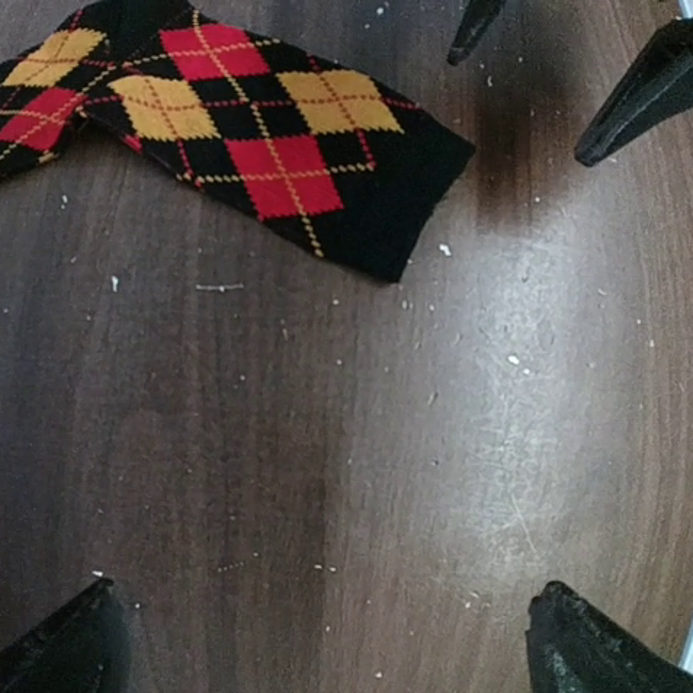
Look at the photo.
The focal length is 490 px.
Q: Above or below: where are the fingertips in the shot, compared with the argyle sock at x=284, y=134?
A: The fingertips appear below the argyle sock at x=284, y=134 in the shot.
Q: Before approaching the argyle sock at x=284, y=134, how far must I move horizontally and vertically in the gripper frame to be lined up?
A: In the gripper frame, pointing the fingers straight at the argyle sock at x=284, y=134 calls for a shift of 0.7 inches to the left and 3.8 inches up.
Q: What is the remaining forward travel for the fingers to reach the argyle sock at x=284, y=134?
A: The forward offset of the argyle sock at x=284, y=134 from the gripper's fingertips along the tool axis is 5.4 inches.
